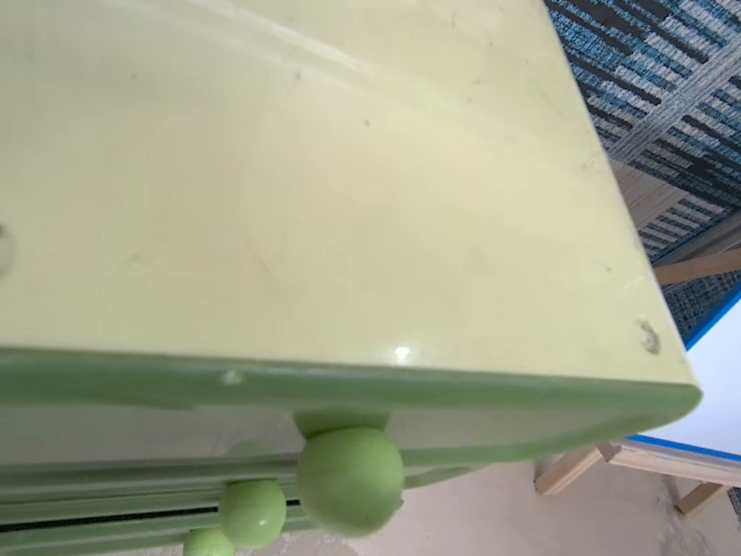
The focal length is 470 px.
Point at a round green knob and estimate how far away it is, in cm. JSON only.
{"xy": [251, 508], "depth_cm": 15.6}
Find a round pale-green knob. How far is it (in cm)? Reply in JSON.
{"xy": [209, 550], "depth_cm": 20.6}
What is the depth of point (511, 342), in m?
0.085
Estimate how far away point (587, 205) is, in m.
0.115
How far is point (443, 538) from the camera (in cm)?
31.6
